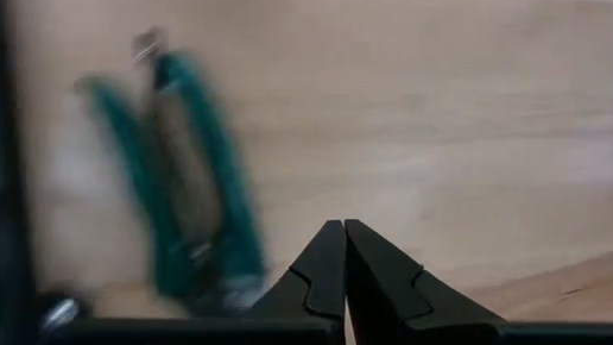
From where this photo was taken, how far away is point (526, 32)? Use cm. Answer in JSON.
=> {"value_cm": 19.5}
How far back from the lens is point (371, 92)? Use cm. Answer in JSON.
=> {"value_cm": 18.3}
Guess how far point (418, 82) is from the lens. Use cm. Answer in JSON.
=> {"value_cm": 18.7}
